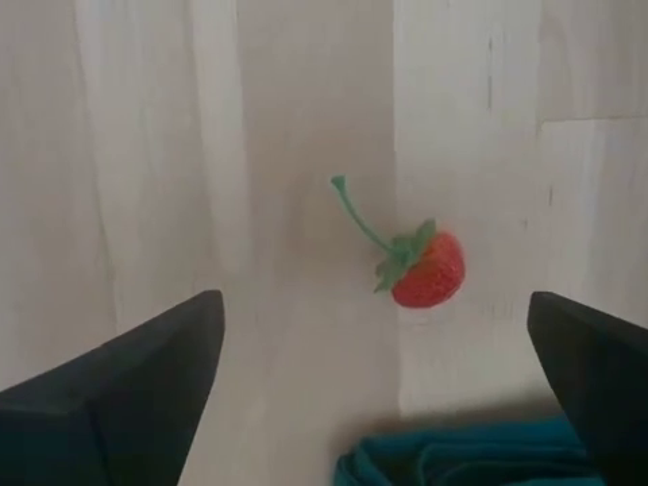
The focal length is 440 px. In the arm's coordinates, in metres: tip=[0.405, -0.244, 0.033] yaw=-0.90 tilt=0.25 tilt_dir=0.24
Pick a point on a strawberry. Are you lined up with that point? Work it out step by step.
Strawberry: at (428, 270)
Spot straight below the gripper: (343, 280)
Gap right in the image ~ 0.024 m
Gap up in the image ~ 0.006 m
Image right, in the arm's axes = (cos(yaw), sin(yaw)) = (cos(-0.90), sin(-0.90)) = (0.622, -0.783)
Image up, in the arm's axes = (-sin(yaw), cos(yaw)) = (0.783, 0.622)
Move = gap right * image right + gap up * image up = 0.024 * (0.622, -0.783) + 0.006 * (0.783, 0.622) = (0.020, -0.015) m
New position = tip + move = (0.405, -0.244) + (0.020, -0.015) = (0.425, -0.259) m
Distance to move = sqrt(0.020**2 + (-0.015)**2) = 0.025 m
Lined up (within 0.02 m)? 0.025 >= 0.02, so no
